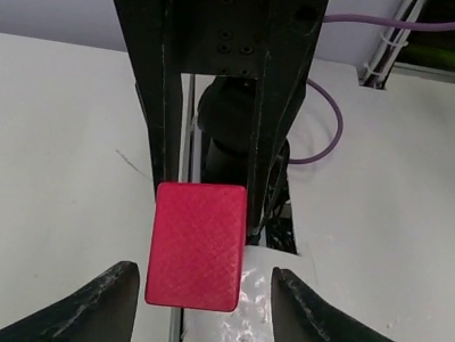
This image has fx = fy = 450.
Could a parallel gripper set to 1 cm close around the red block at 198,239?
no
